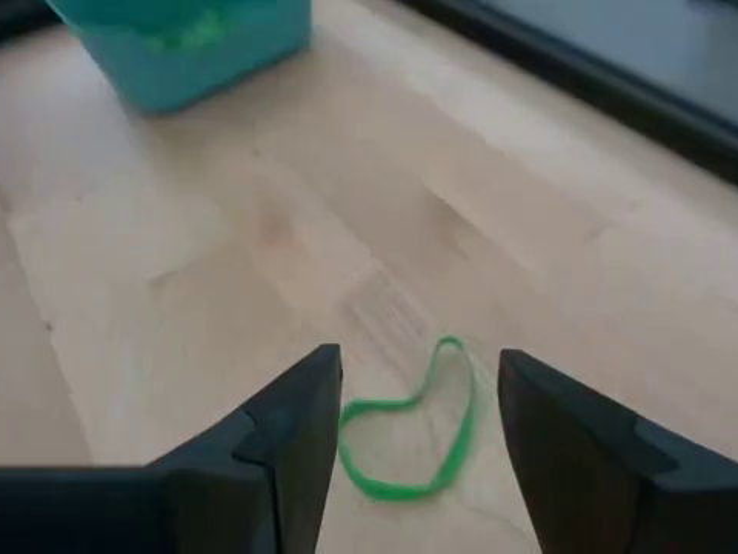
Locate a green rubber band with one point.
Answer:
[411, 434]

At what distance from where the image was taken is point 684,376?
0.184m

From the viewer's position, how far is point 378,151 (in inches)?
11.00

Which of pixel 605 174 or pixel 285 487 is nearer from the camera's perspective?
pixel 285 487

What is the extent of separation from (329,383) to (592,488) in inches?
1.71

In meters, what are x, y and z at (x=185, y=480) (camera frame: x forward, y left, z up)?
(0.036, 0.013, -0.015)

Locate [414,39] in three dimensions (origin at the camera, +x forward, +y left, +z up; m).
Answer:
(0.350, -0.032, 0.167)

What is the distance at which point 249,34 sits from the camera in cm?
31.3

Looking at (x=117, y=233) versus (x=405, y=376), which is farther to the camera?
(x=117, y=233)

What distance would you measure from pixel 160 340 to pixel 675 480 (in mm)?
206

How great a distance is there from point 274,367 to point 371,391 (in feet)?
0.137

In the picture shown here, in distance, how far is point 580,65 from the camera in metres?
0.285

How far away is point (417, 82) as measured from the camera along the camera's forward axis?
1.043 feet

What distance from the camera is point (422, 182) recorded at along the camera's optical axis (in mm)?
261

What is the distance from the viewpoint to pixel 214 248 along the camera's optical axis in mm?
248

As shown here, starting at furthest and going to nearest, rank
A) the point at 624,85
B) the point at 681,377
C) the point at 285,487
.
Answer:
1. the point at 624,85
2. the point at 681,377
3. the point at 285,487

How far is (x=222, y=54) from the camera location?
1.014 feet

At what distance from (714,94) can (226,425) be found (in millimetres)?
309
